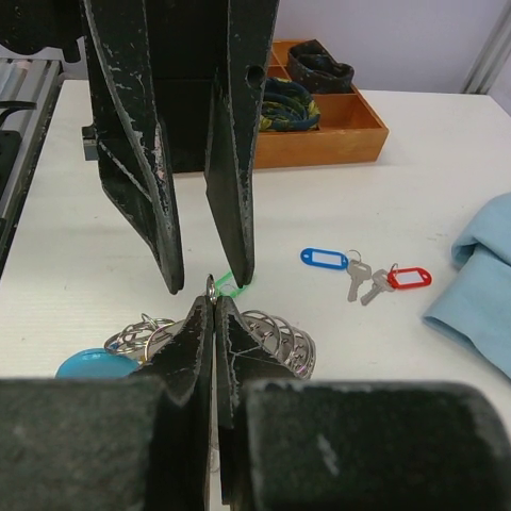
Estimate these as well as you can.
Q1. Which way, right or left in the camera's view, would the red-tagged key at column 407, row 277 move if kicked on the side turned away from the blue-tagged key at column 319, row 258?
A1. left

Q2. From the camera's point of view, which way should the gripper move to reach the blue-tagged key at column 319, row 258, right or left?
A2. right

